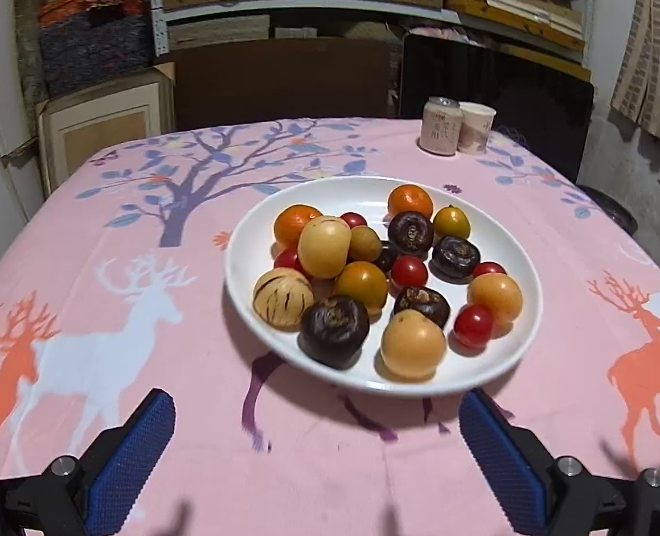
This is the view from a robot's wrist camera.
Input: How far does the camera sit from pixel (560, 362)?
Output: Somewhere near 23.4 cm.
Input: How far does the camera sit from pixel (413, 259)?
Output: Somewhere near 26.8 cm.
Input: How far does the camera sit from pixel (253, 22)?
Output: Somewhere near 109.2 cm.
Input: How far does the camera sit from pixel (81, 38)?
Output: Somewhere near 97.6 cm.
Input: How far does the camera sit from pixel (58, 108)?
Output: Somewhere near 102.9 cm.
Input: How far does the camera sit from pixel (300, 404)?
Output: Somewhere near 20.7 cm.
